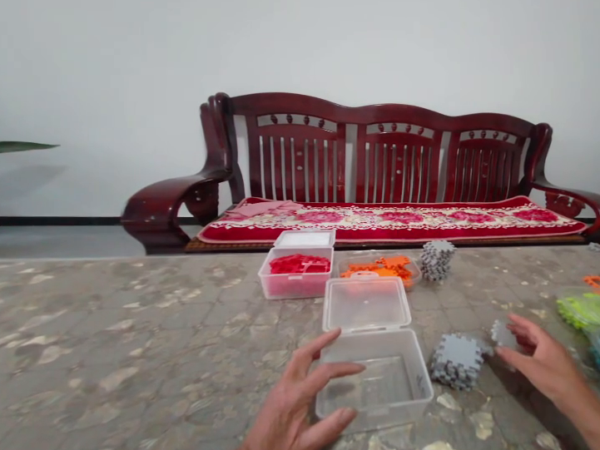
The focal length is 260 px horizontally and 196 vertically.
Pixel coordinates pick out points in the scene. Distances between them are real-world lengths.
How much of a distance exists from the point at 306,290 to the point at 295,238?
0.519ft

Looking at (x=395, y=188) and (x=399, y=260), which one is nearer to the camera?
(x=399, y=260)

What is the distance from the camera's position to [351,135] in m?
1.262

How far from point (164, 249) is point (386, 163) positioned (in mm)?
996

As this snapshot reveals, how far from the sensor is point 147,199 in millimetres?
1022

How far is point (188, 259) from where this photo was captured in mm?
724

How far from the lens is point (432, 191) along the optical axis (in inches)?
51.02

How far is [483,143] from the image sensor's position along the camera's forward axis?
1156 mm

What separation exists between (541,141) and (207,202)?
1.661 m

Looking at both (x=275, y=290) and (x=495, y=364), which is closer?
(x=495, y=364)

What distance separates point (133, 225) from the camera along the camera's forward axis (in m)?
1.002

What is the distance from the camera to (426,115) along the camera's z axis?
3.728 ft

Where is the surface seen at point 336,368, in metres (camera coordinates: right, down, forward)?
(0.041, 0.204, 0.301)

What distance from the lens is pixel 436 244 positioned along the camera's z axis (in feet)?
1.669

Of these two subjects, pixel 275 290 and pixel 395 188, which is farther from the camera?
pixel 395 188

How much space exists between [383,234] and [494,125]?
1.046 metres

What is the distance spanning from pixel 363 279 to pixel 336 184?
40.15 inches

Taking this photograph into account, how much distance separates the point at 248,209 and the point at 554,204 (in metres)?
1.512

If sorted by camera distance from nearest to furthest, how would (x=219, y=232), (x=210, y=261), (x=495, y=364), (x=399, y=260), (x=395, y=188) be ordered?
(x=495, y=364) < (x=399, y=260) < (x=210, y=261) < (x=219, y=232) < (x=395, y=188)

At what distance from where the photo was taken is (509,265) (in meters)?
0.525

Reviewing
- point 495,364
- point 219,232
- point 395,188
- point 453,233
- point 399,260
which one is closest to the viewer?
point 495,364

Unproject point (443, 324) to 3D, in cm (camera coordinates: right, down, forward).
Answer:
(24.0, 23.3, 41.4)

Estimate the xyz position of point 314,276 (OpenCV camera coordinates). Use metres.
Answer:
(0.030, 0.121, 0.493)
